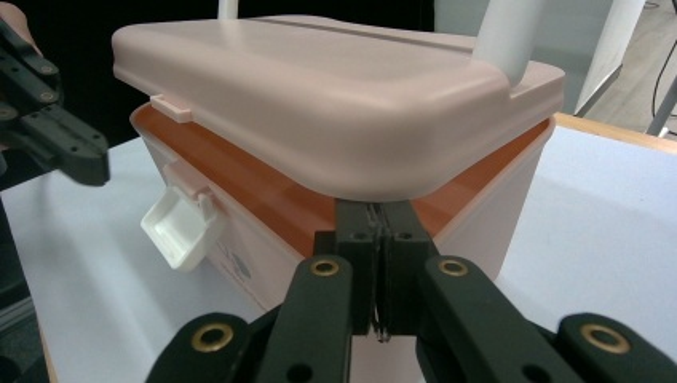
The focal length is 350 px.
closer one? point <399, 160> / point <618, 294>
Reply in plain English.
When point <399, 160> and point <618, 294> are compared by distance to the camera, the closer is point <399, 160>.

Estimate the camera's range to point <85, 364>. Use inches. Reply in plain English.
From the viewpoint of this photo, point <85, 364> is 8.9 in away.

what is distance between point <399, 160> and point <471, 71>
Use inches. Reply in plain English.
The distance separating point <399, 160> and point <471, 71> is roughly 1.5 in.

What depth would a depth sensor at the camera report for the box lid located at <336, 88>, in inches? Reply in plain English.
Seen from the camera, the box lid located at <336, 88> lies at a depth of 3.4 in.

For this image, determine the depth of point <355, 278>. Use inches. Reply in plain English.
The camera sees point <355, 278> at a depth of 3.1 in.

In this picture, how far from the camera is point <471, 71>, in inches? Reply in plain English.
The depth at point <471, 71> is 3.9 in.

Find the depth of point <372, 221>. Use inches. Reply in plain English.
The camera is separated from point <372, 221> by 3.4 in.

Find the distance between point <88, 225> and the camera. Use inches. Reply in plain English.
From where the picture was taken, point <88, 225> is about 13.2 in away.

